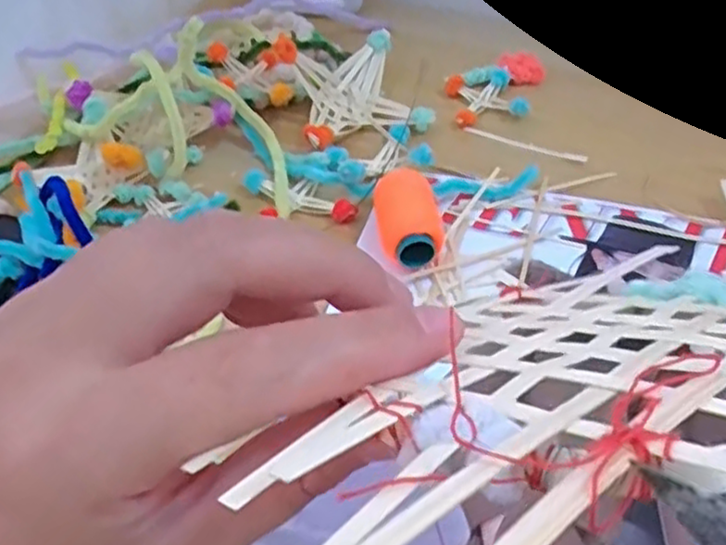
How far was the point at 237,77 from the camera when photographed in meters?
0.448

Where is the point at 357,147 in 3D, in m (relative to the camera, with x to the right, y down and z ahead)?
(-0.003, -0.075, 0.430)

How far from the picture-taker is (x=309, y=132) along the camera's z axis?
1.373 feet

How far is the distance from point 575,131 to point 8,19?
35.8cm

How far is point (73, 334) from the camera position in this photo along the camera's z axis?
0.464ft

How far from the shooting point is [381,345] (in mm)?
141

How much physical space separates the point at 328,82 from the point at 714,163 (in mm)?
239

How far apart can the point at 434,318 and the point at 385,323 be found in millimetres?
12

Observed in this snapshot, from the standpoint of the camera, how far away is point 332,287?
151 millimetres

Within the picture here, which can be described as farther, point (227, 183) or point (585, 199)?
point (227, 183)

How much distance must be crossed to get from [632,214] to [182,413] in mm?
309

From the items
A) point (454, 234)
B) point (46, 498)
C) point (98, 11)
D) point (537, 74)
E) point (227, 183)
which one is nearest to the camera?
point (46, 498)

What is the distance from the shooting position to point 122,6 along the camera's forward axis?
54.5cm

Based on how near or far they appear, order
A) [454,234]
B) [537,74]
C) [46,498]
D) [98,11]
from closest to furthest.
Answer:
1. [46,498]
2. [454,234]
3. [537,74]
4. [98,11]

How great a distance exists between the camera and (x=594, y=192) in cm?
39.6

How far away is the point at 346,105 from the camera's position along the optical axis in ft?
1.510

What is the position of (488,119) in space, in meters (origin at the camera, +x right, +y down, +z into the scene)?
(0.079, -0.096, 0.447)

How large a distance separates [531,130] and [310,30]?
169 mm

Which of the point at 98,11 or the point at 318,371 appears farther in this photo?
the point at 98,11

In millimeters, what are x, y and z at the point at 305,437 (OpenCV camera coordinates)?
(-11, 33, 141)

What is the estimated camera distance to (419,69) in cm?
48.8

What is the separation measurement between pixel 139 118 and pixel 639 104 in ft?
1.040

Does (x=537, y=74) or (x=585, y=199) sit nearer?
(x=585, y=199)
